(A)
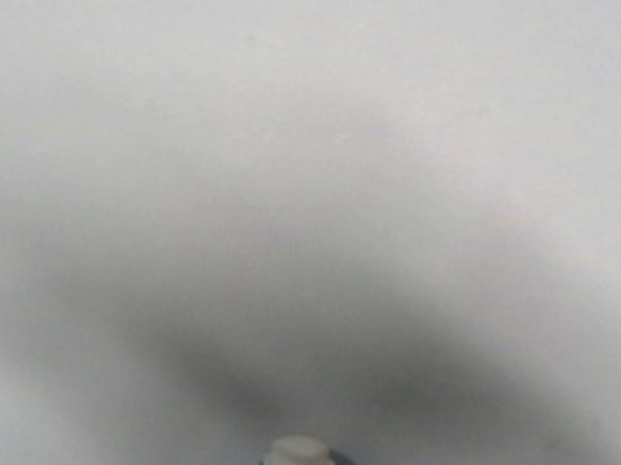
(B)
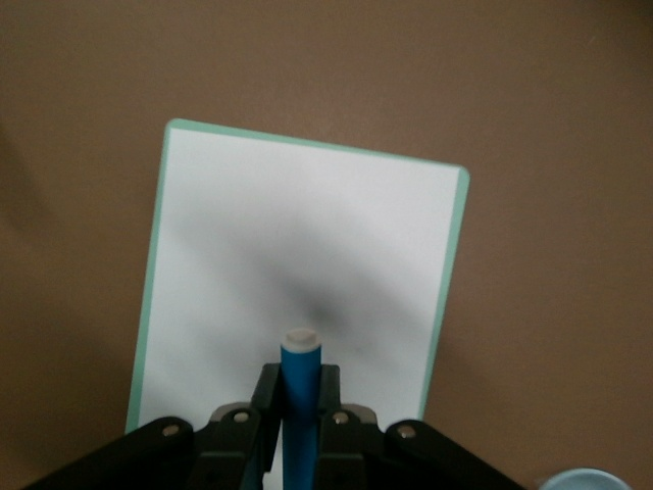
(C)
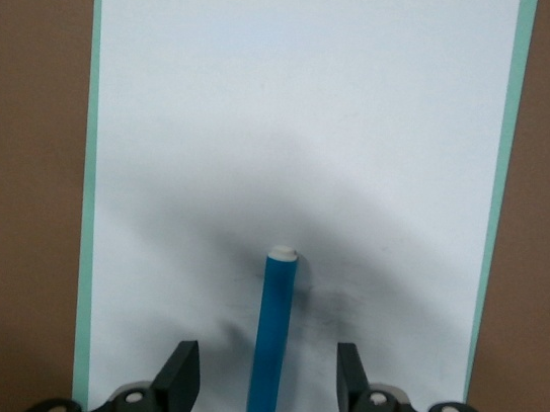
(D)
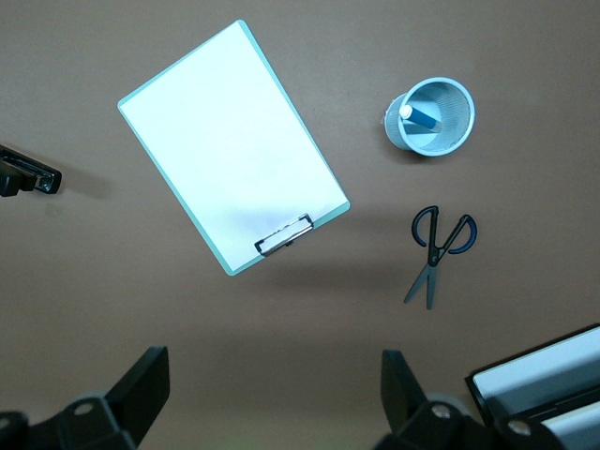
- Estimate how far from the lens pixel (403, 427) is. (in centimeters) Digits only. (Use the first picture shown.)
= 17.7
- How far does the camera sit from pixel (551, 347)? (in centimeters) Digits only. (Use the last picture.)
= 55.9
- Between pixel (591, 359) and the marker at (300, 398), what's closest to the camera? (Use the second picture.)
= marker at (300, 398)
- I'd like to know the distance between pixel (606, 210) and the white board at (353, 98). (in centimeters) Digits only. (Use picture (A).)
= 5.8
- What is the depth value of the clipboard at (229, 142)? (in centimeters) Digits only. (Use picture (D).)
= 53.4
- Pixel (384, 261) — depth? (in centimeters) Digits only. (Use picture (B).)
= 28.9
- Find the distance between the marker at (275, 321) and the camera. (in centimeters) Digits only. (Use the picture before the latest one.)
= 20.0
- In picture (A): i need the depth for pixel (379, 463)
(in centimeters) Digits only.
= 17.7
